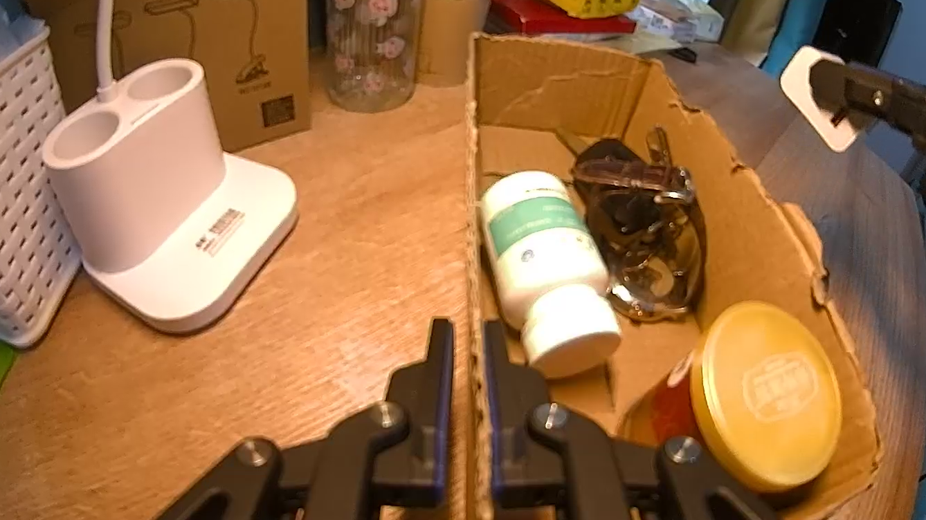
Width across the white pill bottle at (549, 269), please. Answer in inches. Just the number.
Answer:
1.6
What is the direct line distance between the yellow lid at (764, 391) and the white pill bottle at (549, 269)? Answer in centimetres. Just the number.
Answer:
8.2
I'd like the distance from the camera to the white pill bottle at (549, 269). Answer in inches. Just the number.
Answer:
5.6
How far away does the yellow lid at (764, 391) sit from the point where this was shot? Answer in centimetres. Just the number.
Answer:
8.4
